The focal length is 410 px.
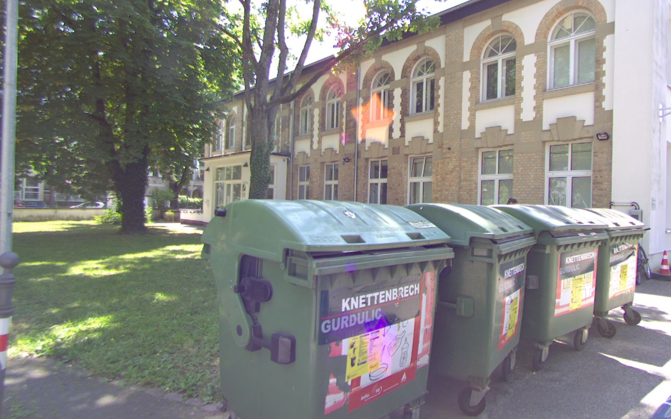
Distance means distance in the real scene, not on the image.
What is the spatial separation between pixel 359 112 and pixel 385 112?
1085 millimetres

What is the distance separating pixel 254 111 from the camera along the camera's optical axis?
11822mm

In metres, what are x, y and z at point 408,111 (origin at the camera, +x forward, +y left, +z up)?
(15.25, -2.75, 3.51)

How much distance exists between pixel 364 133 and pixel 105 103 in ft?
33.4

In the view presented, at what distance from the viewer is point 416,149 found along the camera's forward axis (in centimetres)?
1463

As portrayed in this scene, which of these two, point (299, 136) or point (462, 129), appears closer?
point (462, 129)

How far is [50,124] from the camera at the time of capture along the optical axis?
1520cm

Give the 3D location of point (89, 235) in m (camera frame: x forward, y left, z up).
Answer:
(14.51, 8.51, -0.85)

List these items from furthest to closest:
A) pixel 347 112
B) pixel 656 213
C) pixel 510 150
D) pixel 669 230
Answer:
pixel 347 112 > pixel 510 150 > pixel 669 230 > pixel 656 213

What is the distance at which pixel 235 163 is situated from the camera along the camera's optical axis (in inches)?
834

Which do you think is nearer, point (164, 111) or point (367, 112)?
point (164, 111)

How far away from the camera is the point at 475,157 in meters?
13.0

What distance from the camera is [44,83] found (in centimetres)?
1273

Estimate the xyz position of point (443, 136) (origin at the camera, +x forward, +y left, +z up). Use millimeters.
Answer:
(13817, -3646, 2382)

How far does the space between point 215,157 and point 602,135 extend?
58.9 ft

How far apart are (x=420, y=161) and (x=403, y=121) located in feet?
5.33

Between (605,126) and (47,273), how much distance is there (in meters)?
12.4

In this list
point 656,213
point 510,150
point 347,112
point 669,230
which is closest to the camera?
point 656,213

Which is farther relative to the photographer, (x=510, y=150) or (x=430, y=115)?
(x=430, y=115)

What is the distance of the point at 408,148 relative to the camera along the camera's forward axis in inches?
591

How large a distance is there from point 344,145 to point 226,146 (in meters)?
11.5

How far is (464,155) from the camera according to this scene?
1322 cm

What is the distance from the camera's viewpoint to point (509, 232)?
9.84ft
